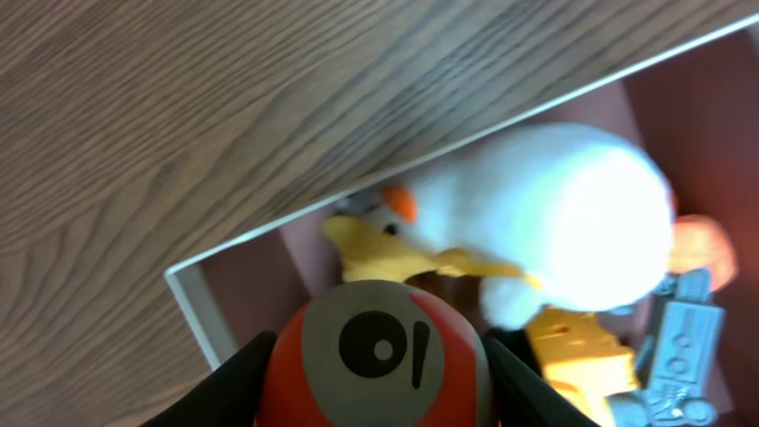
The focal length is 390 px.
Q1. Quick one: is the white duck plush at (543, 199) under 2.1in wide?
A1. no

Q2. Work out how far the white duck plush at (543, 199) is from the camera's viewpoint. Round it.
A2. 13cm

